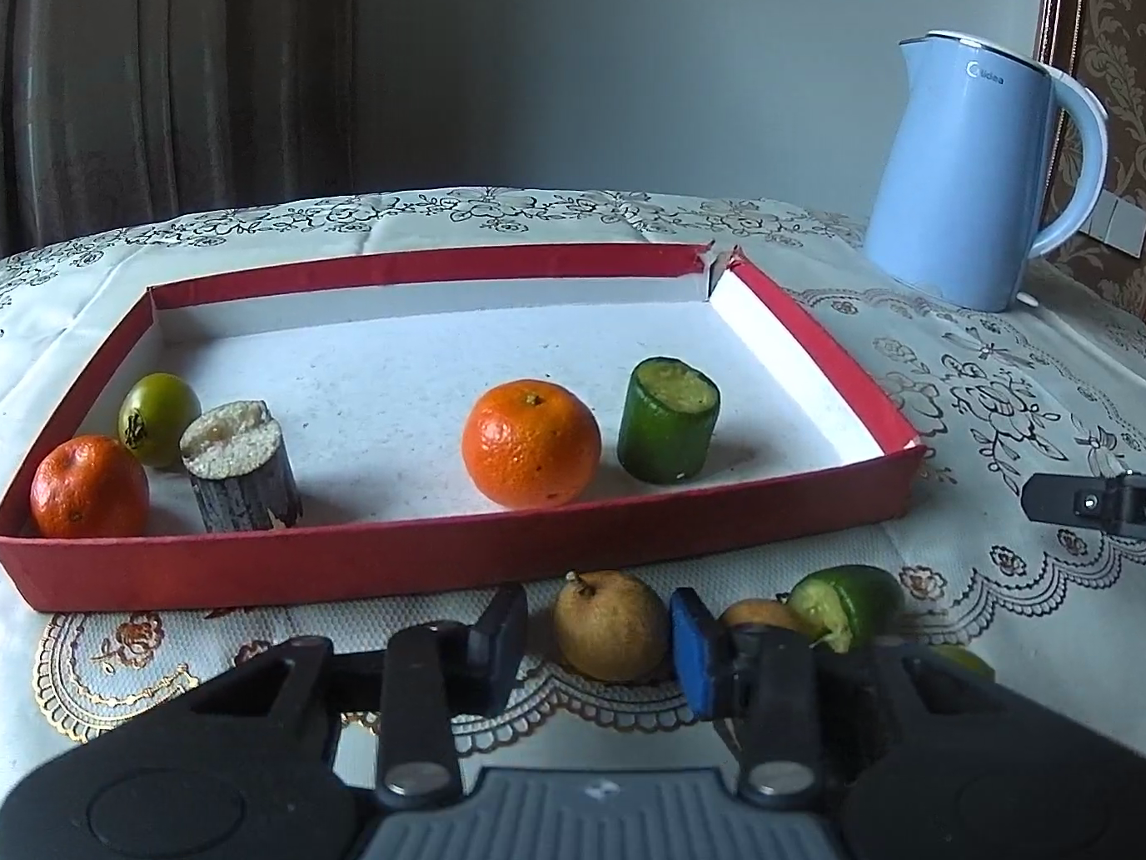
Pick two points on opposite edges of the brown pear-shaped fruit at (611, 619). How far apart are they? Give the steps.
True size: about 2.8 cm
Opposite edges: (611, 571), (611, 682)
Apparent size = 682 - 571 = 111 px
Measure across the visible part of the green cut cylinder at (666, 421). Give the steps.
True size: about 3.2 cm
Opposite edges: (623, 412), (713, 431)
Apparent size = sqrt((713 - 623)^2 + (431 - 412)^2) = 92 px
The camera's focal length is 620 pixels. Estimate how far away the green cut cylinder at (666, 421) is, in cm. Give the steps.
Distance = focal length * true size / apparent size = 620 * 3.2 / 92 = 21.6 cm
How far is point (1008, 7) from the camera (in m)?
0.660
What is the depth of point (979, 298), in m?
0.441
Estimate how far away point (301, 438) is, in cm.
21.6
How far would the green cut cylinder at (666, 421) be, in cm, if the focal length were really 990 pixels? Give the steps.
Distance = focal length * true size / apparent size = 990 * 3.2 / 92 = 34.4 cm
